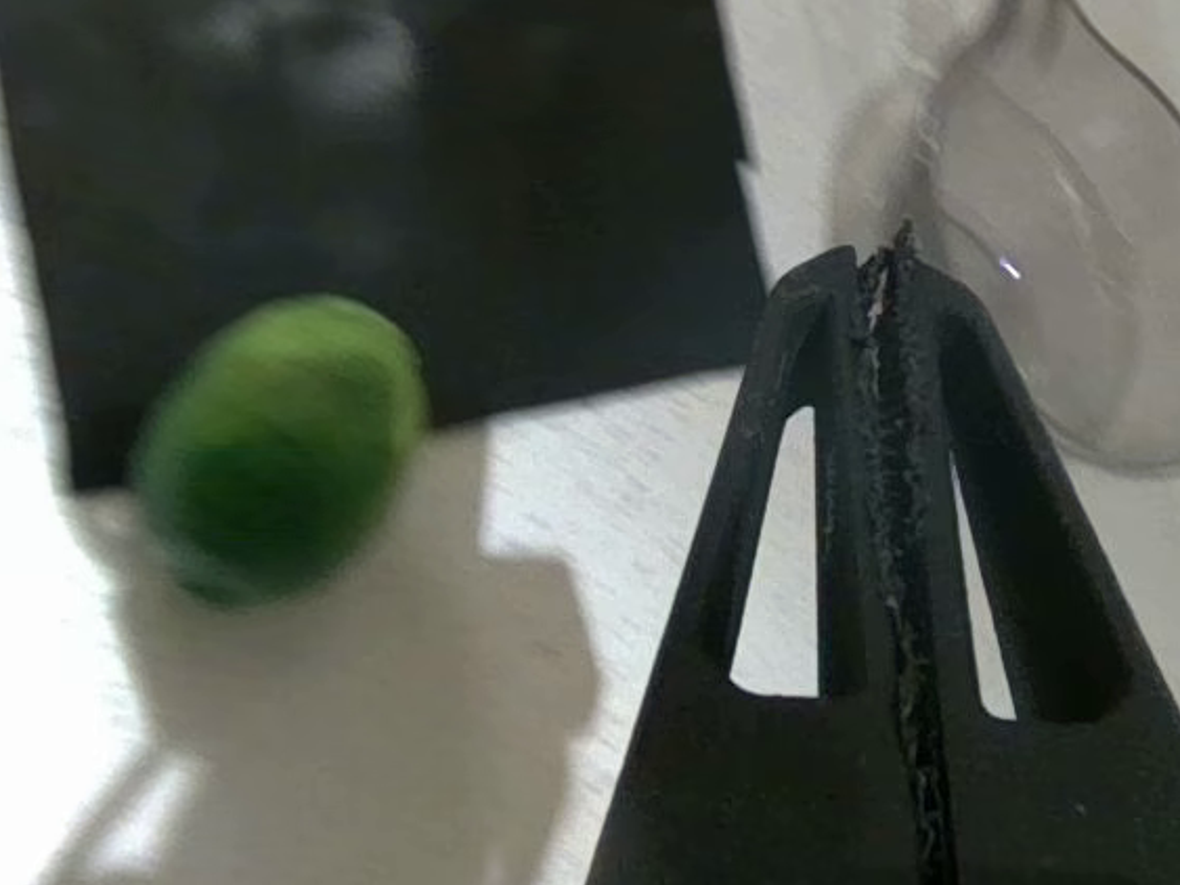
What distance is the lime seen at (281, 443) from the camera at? 30.1 cm
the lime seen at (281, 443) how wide 7.7 cm
